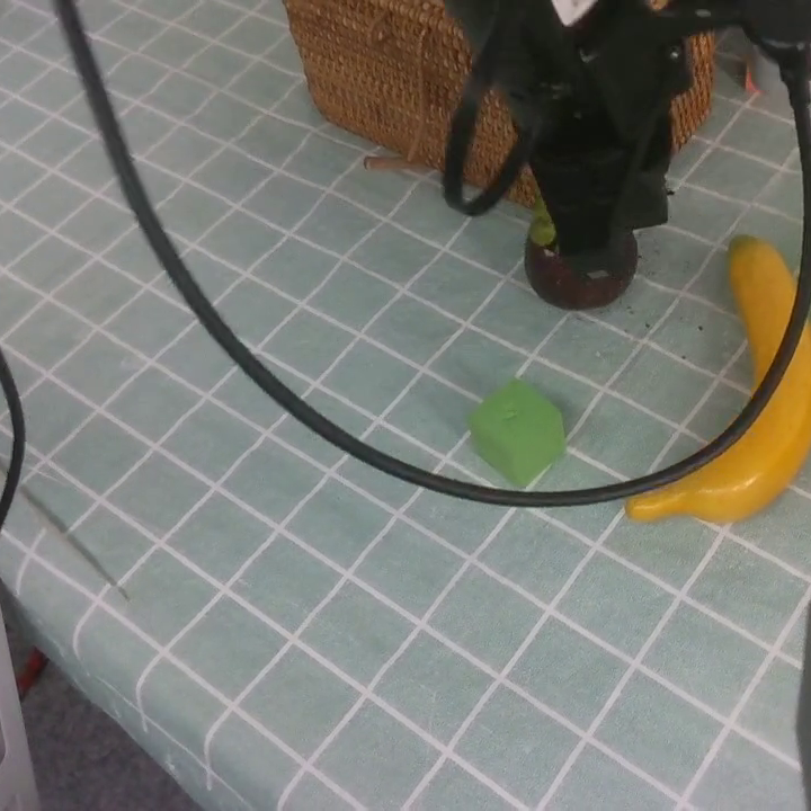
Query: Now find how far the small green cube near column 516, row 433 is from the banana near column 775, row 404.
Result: 0.13m
